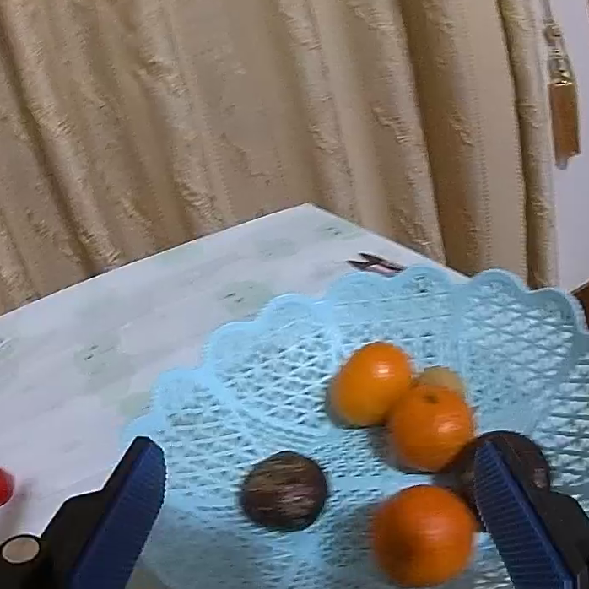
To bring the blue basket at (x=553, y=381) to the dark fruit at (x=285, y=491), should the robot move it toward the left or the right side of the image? left
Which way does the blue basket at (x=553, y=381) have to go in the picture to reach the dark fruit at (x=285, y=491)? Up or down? down
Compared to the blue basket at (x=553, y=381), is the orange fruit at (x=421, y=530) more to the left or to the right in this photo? left
